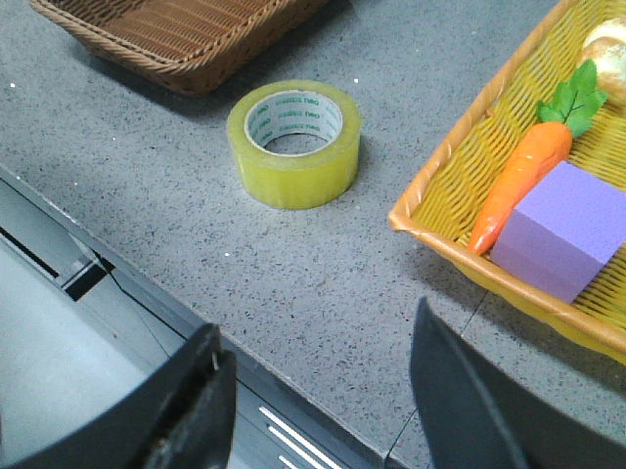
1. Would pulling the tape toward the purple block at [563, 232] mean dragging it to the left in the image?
no
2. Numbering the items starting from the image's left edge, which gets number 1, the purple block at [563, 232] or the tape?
the tape
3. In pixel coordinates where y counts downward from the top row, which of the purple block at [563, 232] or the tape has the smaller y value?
the tape
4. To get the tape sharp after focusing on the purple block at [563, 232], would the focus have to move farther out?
yes
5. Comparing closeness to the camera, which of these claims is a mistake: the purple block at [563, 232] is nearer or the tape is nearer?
the tape is nearer
